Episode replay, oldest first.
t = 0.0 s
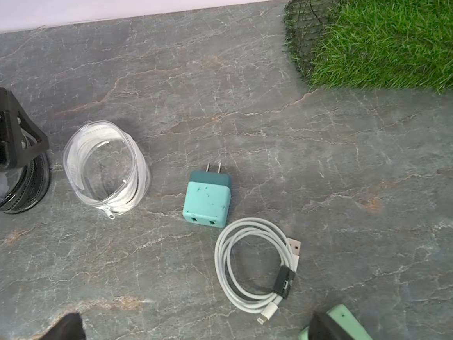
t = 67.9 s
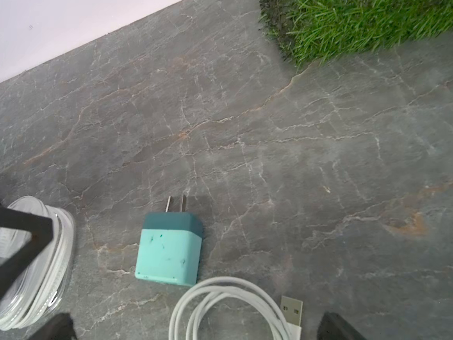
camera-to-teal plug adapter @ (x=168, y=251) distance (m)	0.179
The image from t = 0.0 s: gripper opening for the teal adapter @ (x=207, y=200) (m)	0.043
